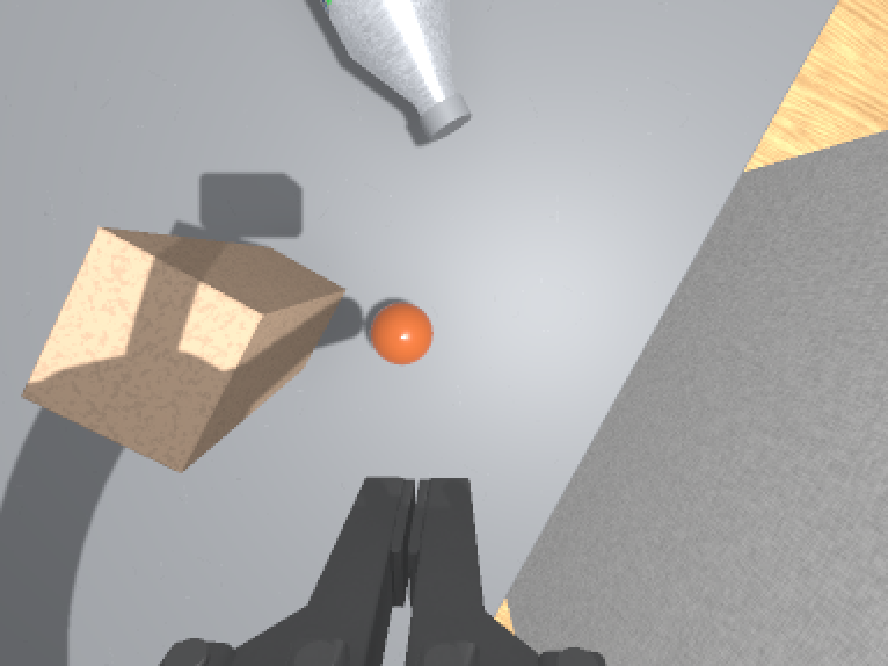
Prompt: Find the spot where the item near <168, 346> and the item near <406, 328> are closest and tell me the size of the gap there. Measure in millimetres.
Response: 28

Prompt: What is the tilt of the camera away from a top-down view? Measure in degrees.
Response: 8

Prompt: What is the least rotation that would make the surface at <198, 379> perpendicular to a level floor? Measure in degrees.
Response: 90

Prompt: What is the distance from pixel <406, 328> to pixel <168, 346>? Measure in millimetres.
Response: 167

